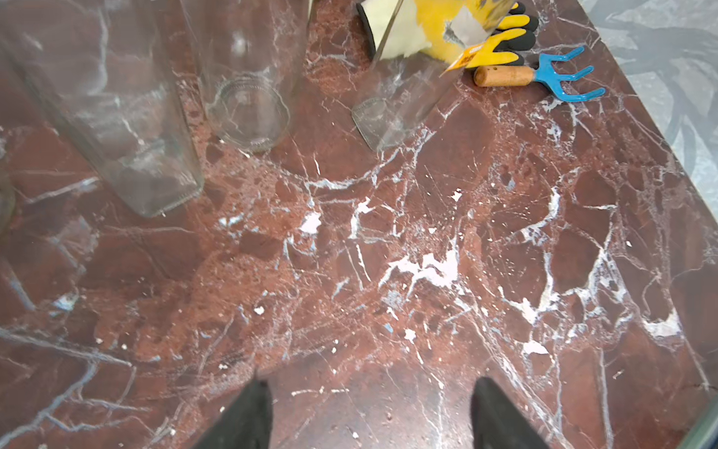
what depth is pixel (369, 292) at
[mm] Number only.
292
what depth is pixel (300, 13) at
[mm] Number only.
192
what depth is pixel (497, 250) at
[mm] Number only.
344
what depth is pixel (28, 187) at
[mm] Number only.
242
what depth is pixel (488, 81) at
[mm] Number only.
387
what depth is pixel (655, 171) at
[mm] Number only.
464
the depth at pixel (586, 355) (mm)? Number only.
340
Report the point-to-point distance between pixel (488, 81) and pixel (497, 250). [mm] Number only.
192
